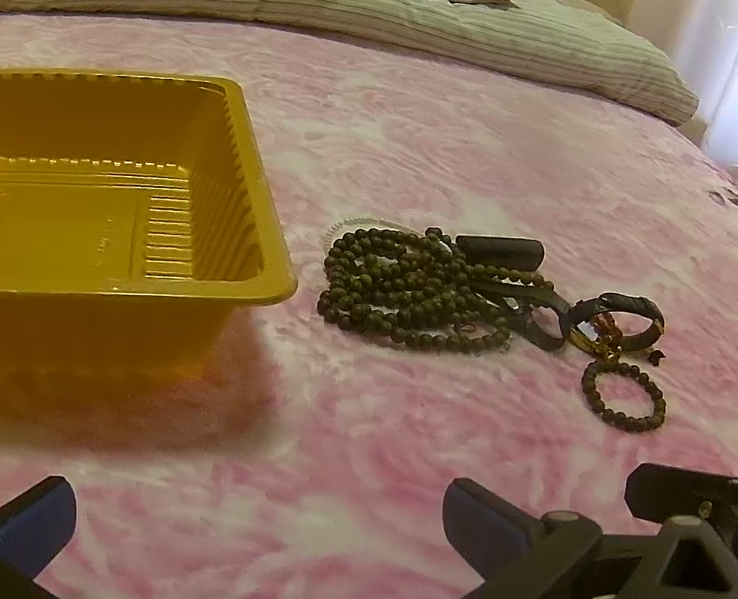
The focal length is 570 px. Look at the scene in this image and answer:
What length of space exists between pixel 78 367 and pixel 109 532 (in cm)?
7.6

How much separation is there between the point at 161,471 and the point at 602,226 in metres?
0.47

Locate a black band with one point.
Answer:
(617, 322)

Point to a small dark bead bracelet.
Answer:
(623, 395)

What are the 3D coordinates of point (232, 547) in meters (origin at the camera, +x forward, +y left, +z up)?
(0.179, 0.045, -0.086)

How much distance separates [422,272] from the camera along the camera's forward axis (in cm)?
35.2

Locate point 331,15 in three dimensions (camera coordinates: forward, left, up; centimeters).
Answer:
(73.7, 3.7, 40.3)

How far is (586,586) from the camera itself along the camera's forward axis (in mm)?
82

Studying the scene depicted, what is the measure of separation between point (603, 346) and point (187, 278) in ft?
0.85

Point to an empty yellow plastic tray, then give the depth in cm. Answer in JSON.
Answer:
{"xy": [31, 295], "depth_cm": 16.5}

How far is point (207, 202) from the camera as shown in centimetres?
30.8

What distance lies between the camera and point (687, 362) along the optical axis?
1.244ft

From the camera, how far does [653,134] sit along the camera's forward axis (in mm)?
885

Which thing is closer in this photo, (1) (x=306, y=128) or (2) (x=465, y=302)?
(2) (x=465, y=302)

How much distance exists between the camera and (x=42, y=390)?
204mm

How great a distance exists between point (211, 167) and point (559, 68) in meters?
0.76

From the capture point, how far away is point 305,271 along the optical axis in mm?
332

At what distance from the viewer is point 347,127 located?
0.53 metres

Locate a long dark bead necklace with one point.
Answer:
(391, 295)

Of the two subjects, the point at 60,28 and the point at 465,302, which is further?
the point at 60,28

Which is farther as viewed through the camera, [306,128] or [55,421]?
[306,128]
